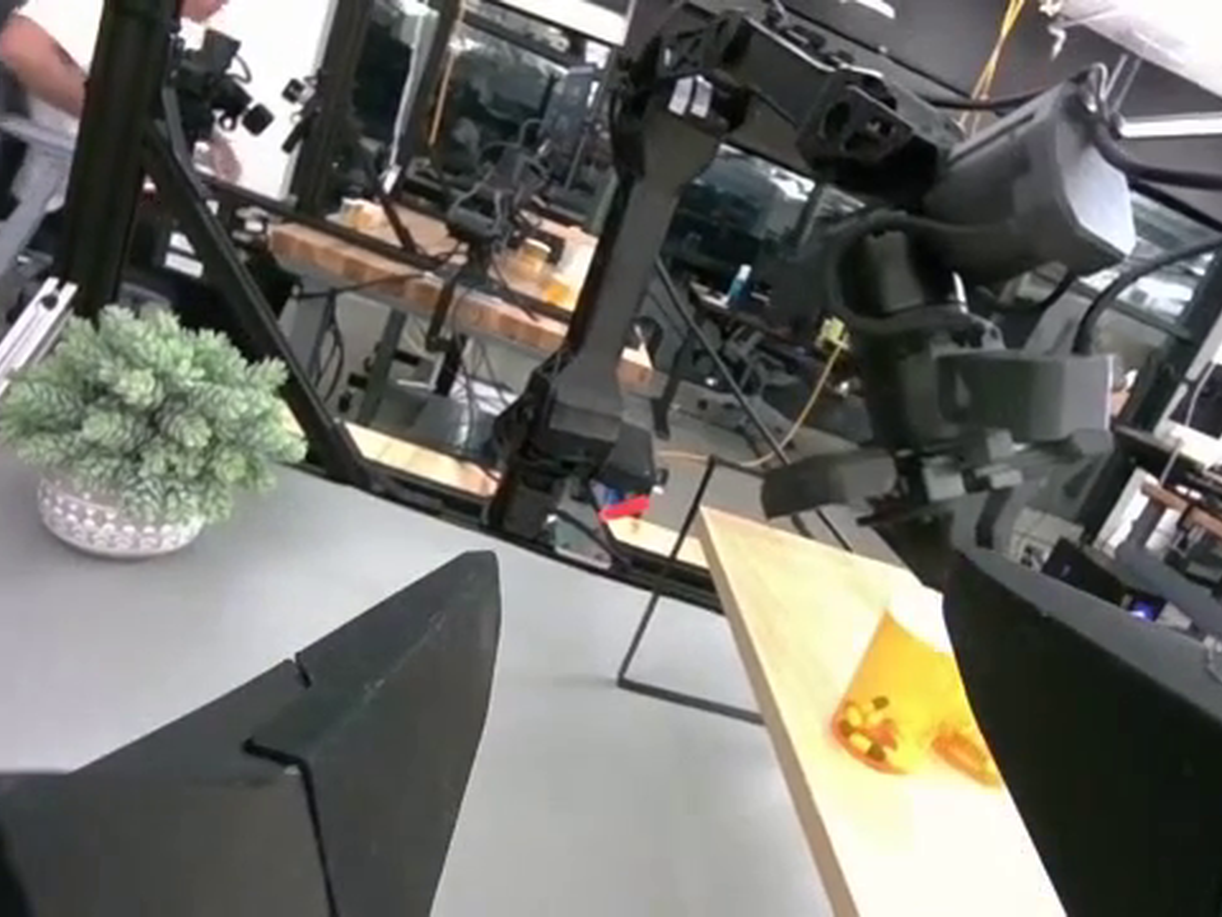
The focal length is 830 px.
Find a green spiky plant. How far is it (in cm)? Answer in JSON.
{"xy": [141, 416], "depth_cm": 46.0}
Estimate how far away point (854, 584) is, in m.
0.523
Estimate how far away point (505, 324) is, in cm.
161.4
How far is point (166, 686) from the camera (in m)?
0.423
